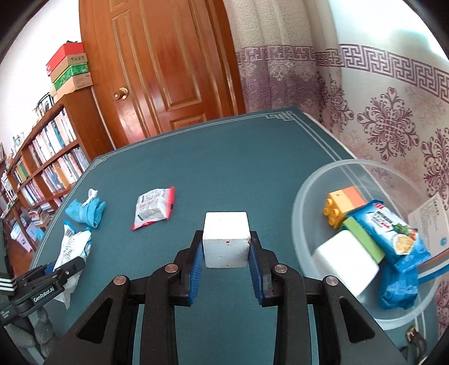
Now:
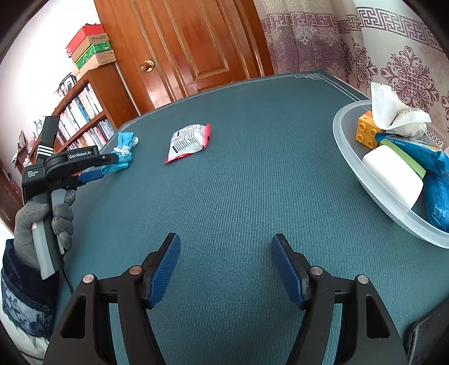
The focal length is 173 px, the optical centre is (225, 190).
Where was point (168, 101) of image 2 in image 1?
[140, 134]
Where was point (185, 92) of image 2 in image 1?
[157, 123]
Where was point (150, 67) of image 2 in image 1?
[124, 95]
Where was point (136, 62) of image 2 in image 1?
[111, 88]
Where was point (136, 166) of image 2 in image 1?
[106, 222]
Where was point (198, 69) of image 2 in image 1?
[171, 99]
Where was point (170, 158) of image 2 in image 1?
[136, 225]
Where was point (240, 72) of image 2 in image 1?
[212, 104]
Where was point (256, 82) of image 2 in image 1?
[226, 123]
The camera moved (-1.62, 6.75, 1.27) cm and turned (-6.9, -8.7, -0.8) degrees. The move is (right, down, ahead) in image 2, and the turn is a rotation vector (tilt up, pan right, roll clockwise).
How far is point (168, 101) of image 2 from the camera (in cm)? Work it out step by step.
Match in image 1: (140, 134)
Lens distortion: too large to triangulate
Estimated depth ~ 85.4 cm
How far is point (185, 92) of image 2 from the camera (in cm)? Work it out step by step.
Match in image 1: (157, 123)
Lens distortion: too large to triangulate
Estimated depth ~ 81.4 cm
